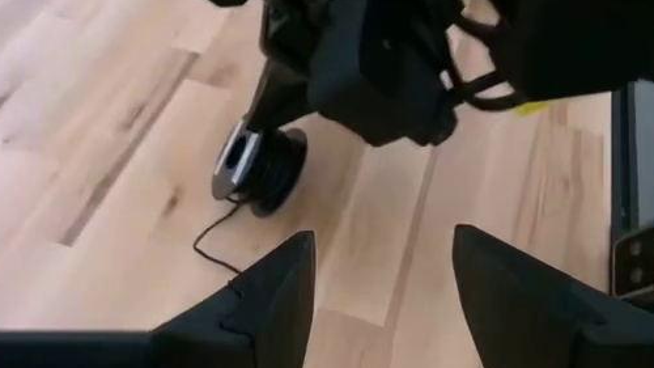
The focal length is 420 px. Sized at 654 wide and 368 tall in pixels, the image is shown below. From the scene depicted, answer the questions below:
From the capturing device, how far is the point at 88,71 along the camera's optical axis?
39.3 cm

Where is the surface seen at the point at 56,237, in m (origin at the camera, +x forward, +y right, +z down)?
(0.317, -0.198, 0.039)

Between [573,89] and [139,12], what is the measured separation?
16.70 inches

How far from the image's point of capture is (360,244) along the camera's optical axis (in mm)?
313

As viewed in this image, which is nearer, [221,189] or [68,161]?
[221,189]

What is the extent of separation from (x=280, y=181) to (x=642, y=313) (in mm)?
235

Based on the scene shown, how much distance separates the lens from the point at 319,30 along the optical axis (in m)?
0.202

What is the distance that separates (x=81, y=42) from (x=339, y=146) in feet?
0.897

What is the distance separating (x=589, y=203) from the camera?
0.322 m

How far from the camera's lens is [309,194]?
13.07 inches

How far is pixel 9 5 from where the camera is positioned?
43.4 cm

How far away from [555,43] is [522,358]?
9.5 cm

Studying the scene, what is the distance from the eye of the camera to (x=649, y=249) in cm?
25.3

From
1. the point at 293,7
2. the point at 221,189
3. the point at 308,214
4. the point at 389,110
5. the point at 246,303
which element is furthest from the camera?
the point at 308,214

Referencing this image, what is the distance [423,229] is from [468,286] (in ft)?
0.747

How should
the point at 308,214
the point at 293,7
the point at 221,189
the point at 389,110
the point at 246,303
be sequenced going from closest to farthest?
1. the point at 246,303
2. the point at 389,110
3. the point at 293,7
4. the point at 221,189
5. the point at 308,214

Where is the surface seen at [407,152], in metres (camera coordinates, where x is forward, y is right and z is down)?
(0.349, 0.067, -0.026)

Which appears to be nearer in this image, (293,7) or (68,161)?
(293,7)

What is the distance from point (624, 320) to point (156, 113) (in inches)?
14.65

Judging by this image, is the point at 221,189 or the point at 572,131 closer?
the point at 221,189

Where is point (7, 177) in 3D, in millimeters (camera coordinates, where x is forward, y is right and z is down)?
(341, -252, -5)

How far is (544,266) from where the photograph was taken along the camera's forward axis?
81mm

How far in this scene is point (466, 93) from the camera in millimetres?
193
